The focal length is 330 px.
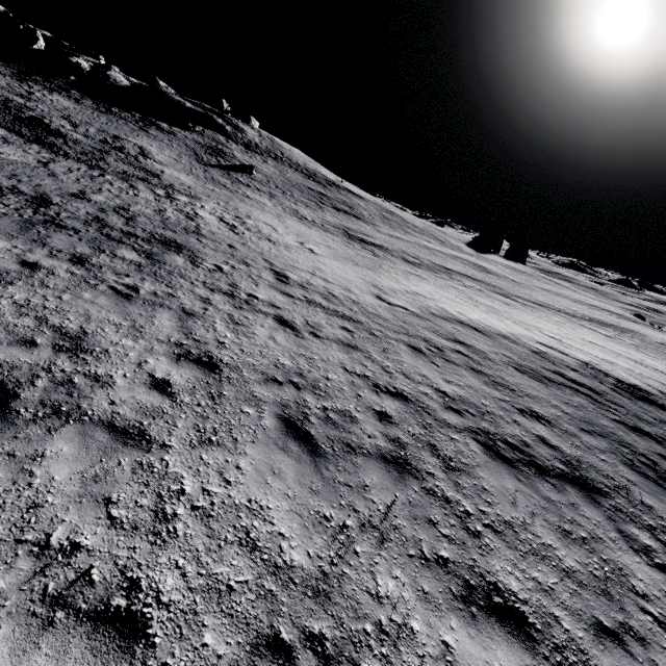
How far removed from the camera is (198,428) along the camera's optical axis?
4965 millimetres

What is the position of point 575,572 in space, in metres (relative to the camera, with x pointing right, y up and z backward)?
(3.45, -3.40, -4.73)

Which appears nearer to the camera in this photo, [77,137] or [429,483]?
[429,483]

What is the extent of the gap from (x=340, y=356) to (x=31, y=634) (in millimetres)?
6605

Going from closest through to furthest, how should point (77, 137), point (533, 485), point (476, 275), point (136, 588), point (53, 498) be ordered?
point (136, 588)
point (53, 498)
point (533, 485)
point (77, 137)
point (476, 275)

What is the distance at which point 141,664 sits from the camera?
2.63 metres

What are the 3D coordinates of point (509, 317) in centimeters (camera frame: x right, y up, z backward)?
(1024, 88, -1933)

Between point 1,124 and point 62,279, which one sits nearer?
point 62,279

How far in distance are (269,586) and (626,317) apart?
5263 centimetres

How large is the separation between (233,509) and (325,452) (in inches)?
67.4

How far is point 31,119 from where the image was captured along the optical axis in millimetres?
26750

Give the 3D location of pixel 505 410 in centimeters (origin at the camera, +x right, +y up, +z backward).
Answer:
(434, -196, -840)

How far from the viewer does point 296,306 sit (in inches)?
424

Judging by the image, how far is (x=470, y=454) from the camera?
6.39m

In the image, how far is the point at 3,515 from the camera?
10.6 ft

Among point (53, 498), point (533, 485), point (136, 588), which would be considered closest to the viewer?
point (136, 588)

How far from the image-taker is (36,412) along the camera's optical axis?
4367 millimetres

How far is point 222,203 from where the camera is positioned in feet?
81.8

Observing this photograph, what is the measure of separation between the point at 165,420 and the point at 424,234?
59.2 metres

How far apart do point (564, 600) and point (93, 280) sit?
35.8 ft

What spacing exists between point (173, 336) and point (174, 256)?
6.01m

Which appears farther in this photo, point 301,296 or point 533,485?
point 301,296

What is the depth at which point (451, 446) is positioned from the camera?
6.41 metres
